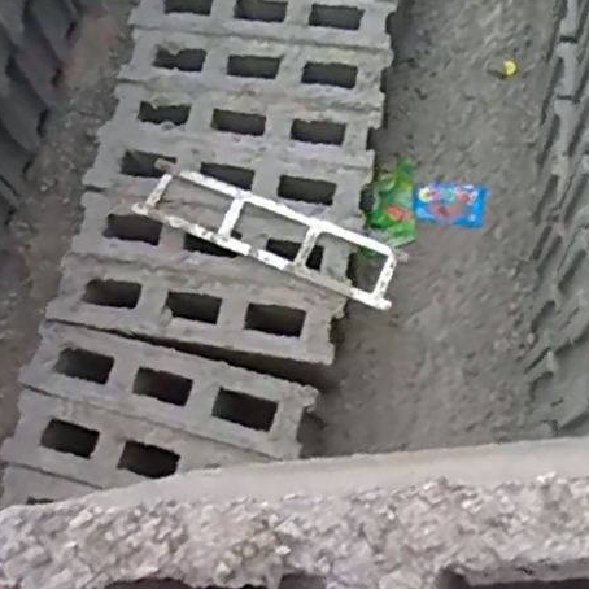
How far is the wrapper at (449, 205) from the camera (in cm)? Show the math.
Opposite edges: (412, 198), (484, 208)
Real span ≈ 12.3 cm
Apparent span = sqrt((484 - 412)^2 + (208 - 198)^2) = 73 px
Focal length ≈ 820 px
Depth = focal length * real span / apparent span = 820 * 12.3 / 73 = 138.2 cm
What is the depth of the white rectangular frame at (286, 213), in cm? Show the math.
Opposite edges: (154, 186), (391, 280)
Real span ≈ 34.8 cm
Apparent span = sqrt((391 - 154)^2 + (280 - 186)^2) = 255 px
Depth = focal length * real span / apparent span = 820 * 34.8 / 255 = 111.9 cm
